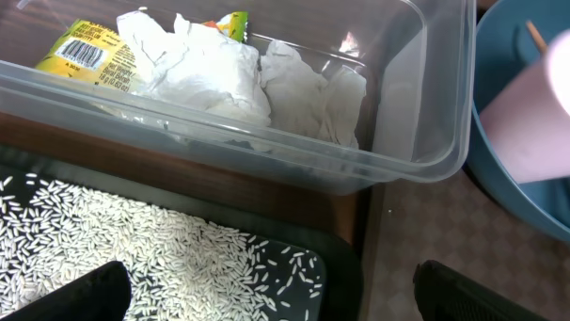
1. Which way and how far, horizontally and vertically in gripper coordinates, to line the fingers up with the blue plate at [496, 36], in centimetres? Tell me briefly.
Move the gripper 17.8 centimetres right and 6.2 centimetres up.
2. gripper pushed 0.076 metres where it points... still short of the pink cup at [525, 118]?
yes
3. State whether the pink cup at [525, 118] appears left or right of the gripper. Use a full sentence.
Aligning the TCP with the pink cup at [525, 118] requires a shift to the right.
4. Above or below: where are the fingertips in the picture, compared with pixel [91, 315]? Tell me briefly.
The fingertips appear above pixel [91, 315] in the picture.
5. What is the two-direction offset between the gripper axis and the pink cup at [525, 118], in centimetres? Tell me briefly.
You'd move 14.9 centimetres right and 2.2 centimetres up.
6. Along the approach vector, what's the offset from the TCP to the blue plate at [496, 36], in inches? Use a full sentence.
The fingertips would draw level with the blue plate at [496, 36] after a forward move of 7.5 inches.
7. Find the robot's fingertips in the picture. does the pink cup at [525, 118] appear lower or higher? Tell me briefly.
The pink cup at [525, 118] is higher in the picture.
